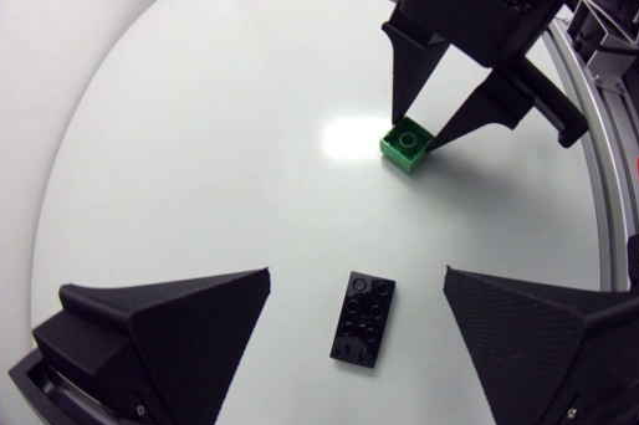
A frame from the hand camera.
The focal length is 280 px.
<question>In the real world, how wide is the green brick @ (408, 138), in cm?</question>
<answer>Just about 3.4cm.</answer>
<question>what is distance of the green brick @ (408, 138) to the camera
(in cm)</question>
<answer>The green brick @ (408, 138) sits about 21.4cm away.</answer>
